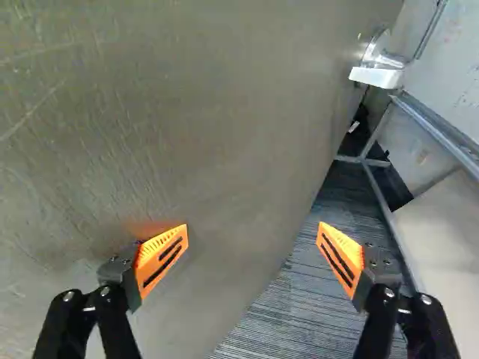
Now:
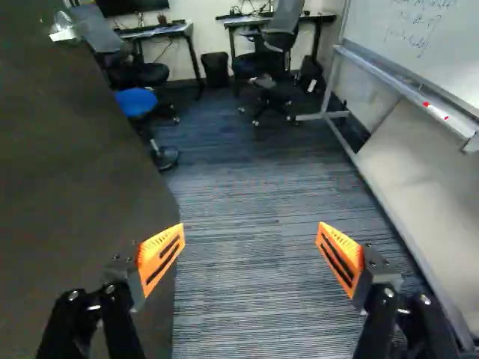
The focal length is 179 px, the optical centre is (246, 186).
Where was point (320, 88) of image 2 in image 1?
[362, 131]
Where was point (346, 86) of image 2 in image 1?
[392, 136]
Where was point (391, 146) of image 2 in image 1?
[437, 218]
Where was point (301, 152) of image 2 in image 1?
[330, 195]
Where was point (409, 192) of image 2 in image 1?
[449, 278]
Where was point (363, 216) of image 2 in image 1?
hidden
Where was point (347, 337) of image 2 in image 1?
out of view
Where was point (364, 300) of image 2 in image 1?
on the gripper
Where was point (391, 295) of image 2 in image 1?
on the gripper
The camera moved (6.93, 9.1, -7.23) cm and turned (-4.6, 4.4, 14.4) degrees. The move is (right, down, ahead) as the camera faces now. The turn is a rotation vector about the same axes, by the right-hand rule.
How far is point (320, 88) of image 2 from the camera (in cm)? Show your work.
Match in image 1: (362, 131)
Lens distortion: small
Corrected for the turn = (362, 131) rotated by (4.6, -4.4, -14.4) degrees = (328, 92)
Disparity in x = 328 - 320 = 8 px, too small to triangulate
Depth ≈ 235.3 cm
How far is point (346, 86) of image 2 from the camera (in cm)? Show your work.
Match in image 1: (392, 136)
Lens distortion: small
Corrected for the turn = (392, 136) rotated by (4.6, -4.4, -14.4) degrees = (357, 91)
Disparity in x = 357 - 346 = 11 px
Pixels from centre = 357 - 246 = 111 px
Depth = (focal length · move right - pixels from centre · move ahead) / disparity = (179 · 6.93 - 111 · (-7.23)) / 11 = (1240.47 - (-802.53)) / 11 = 2043 / 11 = 185.7 cm
